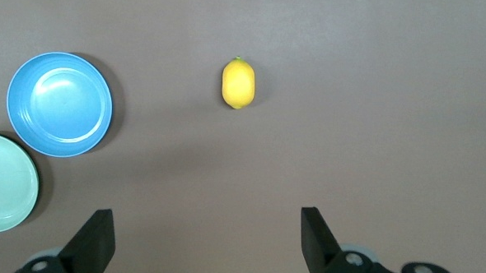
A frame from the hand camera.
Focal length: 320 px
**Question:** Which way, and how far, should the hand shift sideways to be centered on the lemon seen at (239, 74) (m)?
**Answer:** 0.032 m right

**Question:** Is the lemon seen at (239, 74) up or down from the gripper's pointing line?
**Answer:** up

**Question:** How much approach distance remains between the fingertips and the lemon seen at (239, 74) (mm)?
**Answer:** approx. 393 mm

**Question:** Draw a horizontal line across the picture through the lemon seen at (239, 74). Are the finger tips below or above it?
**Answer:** below

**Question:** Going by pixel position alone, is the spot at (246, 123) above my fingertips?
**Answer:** yes

